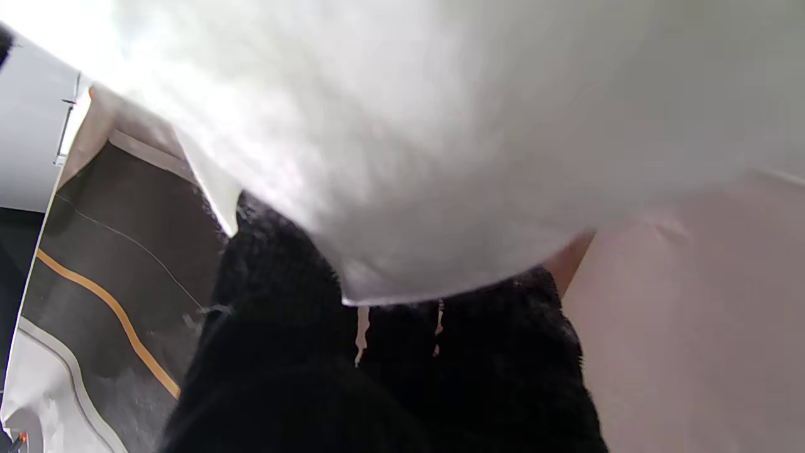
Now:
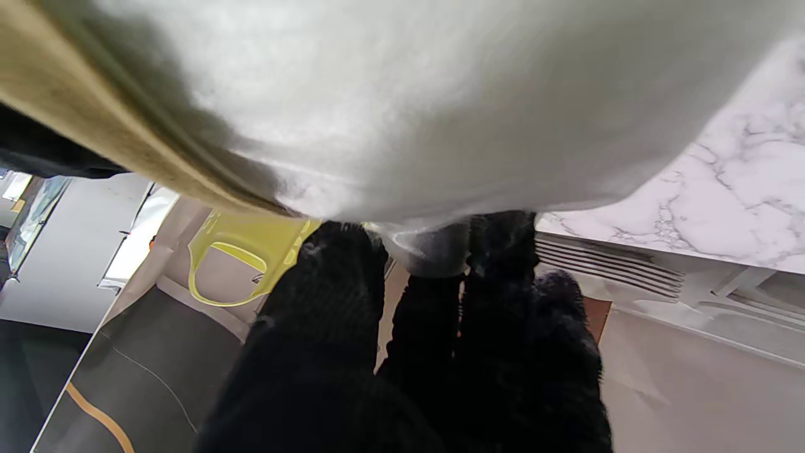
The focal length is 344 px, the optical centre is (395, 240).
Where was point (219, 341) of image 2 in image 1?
[192, 200]
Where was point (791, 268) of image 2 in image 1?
out of view
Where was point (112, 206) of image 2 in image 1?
[45, 69]
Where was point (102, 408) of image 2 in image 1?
[80, 272]
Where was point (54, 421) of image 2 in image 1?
[33, 286]
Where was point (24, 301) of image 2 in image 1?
out of view
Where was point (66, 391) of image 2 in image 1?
[38, 257]
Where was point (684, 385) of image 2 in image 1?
[708, 221]
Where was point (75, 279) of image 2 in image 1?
[26, 156]
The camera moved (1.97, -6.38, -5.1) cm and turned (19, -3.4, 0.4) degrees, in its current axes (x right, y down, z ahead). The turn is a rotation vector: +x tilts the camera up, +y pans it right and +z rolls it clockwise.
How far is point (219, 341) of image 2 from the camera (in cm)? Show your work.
Match in image 1: (192, 200)
Lens distortion: small
Corrected for the turn = (192, 200) rotated by (-19, 3.4, -0.4) degrees = (216, 316)
Disparity in y = 316 - 341 = -25 px
Pixels from centre = 316 - 240 = 76 px
Depth = (focal length · move down - pixels from centre · move ahead) / disparity = (344 · (-6.38) - 76 · (-5.1)) / (-25) = (-2194.72 - (-387.6)) / (-25) = -1807.12 / (-25) = 72.3 cm
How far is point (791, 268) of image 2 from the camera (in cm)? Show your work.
Match in image 1: out of view, so can't triangulate
Depth by eye ≈ 28.5 cm
